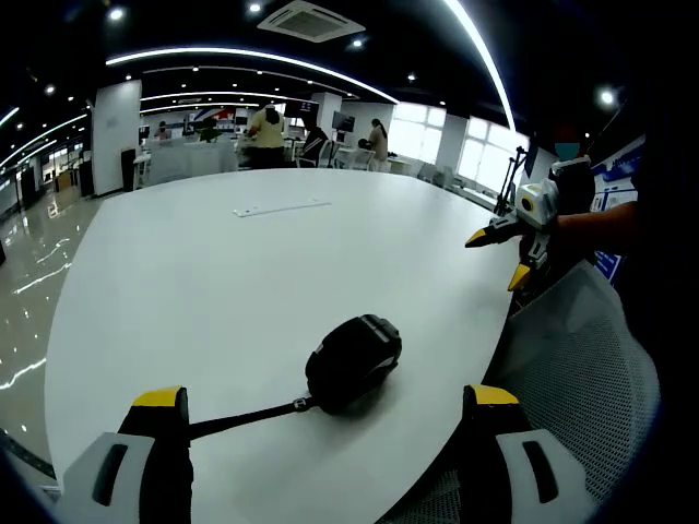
Estimate the distance between the camera and the strap at pixel x=247, y=420. Report lengths in cm. Round it. -> Looks like 17 cm.
Looking at this photo, is point x=252, y=209 or the tape measure at pixel x=354, y=360 farther from where the picture was taken? -> Point x=252, y=209 is more distant.
Compare point x=300, y=429 with point x=162, y=197: which one is closer to the camera? -> Looks like point x=300, y=429.
Depth estimate for point x=497, y=275, please. Report lengths in cm. Round it. -> The depth is 47 cm.
Estimate the camera's range to point x=376, y=312. Report lengths in cm. Round it. -> Somewhere near 31 cm.
How much is the distance from the tape measure at pixel x=354, y=360 to the strap at pixel x=247, y=420? Report lengths in cm. Round it. -> Close to 11 cm.
